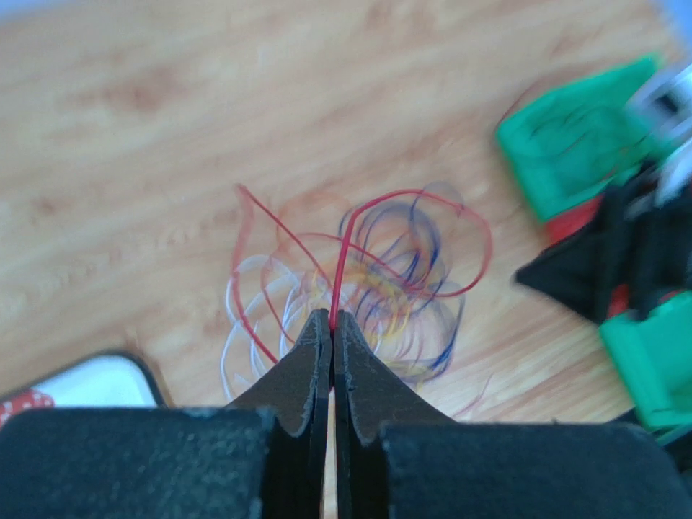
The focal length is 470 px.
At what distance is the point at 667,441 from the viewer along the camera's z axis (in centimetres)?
51.4

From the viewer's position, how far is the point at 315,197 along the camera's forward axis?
52.9 cm

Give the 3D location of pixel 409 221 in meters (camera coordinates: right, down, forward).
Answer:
(0.072, -0.043, 0.535)

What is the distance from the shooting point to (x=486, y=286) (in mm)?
530

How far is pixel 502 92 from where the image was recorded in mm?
582

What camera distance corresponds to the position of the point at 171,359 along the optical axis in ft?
1.564

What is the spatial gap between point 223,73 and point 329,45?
132 millimetres

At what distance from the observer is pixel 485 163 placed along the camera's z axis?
1.837 feet

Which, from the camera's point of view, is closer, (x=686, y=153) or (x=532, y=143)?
(x=686, y=153)

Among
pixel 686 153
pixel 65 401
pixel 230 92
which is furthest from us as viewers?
pixel 230 92

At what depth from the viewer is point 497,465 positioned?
0.031 m

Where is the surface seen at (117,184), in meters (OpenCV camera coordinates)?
(-0.251, -0.083, 0.507)

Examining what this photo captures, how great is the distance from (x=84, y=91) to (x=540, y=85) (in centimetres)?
54.5

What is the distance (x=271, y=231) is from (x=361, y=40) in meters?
0.265

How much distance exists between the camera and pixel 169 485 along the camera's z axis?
29 millimetres

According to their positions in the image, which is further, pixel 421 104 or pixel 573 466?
pixel 421 104

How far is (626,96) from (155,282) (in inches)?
23.02

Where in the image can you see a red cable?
(344, 254)
